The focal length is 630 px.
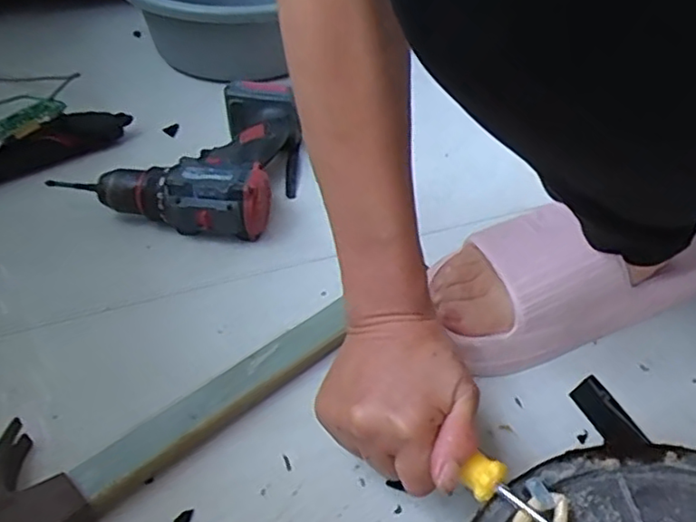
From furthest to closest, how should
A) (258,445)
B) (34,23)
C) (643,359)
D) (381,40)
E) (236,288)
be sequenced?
(34,23)
(236,288)
(643,359)
(258,445)
(381,40)

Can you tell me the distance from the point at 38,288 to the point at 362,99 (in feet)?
1.061

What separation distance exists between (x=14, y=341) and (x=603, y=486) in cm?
41.1

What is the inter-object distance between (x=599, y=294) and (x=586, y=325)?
0.028m

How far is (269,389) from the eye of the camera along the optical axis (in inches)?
16.75

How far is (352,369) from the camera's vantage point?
0.356 metres

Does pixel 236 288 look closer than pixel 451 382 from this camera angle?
No

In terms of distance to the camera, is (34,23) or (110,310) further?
(34,23)

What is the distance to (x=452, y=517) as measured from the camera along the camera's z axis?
368mm

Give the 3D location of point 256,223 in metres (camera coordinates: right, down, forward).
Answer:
(-0.079, -0.033, 0.546)

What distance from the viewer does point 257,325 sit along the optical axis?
48.9 cm

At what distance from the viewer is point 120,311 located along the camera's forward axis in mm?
496

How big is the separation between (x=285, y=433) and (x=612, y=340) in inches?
10.20

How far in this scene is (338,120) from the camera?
0.330m

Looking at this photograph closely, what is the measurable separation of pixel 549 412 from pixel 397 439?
15.2 centimetres

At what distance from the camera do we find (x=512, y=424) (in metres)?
0.420

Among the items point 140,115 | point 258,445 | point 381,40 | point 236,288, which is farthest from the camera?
point 140,115

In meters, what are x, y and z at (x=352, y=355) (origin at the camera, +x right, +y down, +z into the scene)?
(0.003, 0.055, 0.363)

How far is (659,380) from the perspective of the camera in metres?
0.451

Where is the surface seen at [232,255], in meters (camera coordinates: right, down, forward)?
(-0.099, -0.005, 0.546)

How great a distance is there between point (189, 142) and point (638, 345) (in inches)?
20.25

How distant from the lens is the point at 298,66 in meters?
0.329
